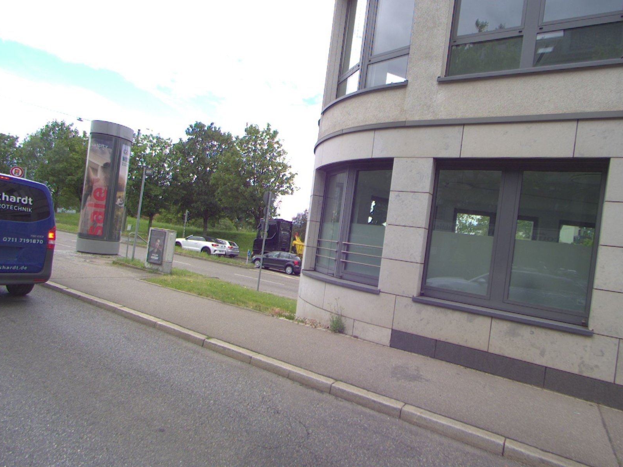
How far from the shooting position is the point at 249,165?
107 ft

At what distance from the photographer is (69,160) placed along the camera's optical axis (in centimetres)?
4280

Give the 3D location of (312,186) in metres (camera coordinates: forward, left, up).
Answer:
(7.93, -0.04, 0.94)

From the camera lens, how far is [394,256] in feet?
18.8

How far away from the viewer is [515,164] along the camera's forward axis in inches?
202

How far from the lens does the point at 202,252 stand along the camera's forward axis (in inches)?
1066

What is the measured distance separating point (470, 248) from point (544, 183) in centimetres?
271

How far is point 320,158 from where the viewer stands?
24.6 feet

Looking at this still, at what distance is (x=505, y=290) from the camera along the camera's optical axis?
5.08 m

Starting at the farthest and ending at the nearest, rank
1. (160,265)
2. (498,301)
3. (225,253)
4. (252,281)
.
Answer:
1. (225,253)
2. (252,281)
3. (160,265)
4. (498,301)

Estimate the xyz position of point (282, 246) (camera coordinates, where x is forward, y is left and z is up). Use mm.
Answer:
(31094, 2269, -1022)

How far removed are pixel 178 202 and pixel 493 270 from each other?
136ft

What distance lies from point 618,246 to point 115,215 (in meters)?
15.4

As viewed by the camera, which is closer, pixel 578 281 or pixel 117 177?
pixel 578 281

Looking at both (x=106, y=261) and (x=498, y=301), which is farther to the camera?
(x=106, y=261)

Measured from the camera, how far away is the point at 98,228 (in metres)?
14.7

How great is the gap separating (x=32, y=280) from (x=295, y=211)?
119 feet

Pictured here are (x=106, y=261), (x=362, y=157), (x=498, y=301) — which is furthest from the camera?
(x=106, y=261)

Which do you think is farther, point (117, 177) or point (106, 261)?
point (117, 177)

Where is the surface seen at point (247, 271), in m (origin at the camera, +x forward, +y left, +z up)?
(24.52, 4.05, -2.30)

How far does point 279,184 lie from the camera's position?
36.4 meters

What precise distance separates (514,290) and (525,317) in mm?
394

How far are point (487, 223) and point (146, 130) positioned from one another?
39.3 meters
